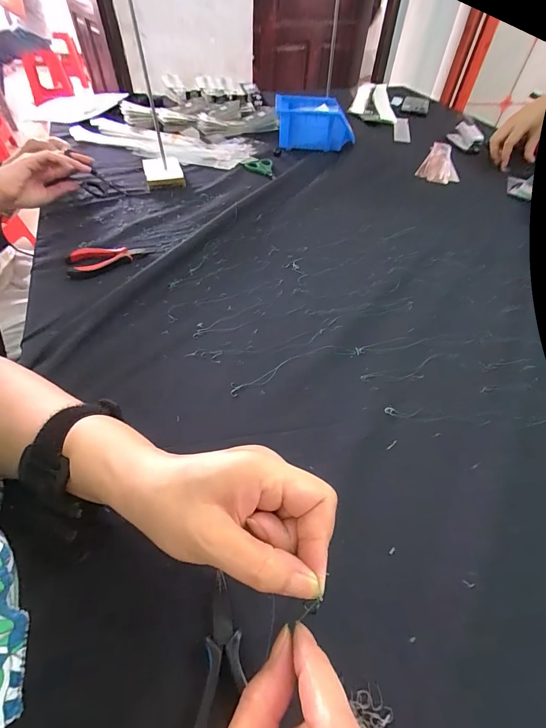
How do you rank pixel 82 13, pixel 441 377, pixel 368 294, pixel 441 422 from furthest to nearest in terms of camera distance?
pixel 82 13
pixel 368 294
pixel 441 377
pixel 441 422

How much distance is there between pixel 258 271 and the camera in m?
0.49

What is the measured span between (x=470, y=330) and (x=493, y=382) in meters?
0.08

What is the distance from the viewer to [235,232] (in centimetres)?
53.6

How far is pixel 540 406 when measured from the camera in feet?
1.12

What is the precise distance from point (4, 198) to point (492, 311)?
0.69m

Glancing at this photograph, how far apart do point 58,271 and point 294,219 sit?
0.38 meters

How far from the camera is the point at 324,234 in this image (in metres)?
0.56

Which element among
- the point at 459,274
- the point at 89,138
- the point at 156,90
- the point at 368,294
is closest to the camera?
the point at 368,294

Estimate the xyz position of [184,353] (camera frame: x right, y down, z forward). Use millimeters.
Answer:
(-102, -12, 385)

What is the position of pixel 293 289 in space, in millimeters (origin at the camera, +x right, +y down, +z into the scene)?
(28, -104, 464)

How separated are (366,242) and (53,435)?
1.678 feet

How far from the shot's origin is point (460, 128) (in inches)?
32.72

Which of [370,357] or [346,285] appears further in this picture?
[346,285]

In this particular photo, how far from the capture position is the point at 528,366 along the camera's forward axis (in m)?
0.38

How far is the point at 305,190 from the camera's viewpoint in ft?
2.17

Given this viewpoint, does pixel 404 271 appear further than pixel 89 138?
No

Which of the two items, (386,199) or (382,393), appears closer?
(382,393)

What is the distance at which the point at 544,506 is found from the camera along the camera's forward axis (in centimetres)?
28.5

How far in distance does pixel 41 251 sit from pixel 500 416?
2.060ft

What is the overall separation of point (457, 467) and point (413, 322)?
193 millimetres

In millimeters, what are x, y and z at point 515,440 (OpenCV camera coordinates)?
(234, 74, 322)

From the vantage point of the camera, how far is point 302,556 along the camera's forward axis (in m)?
0.17
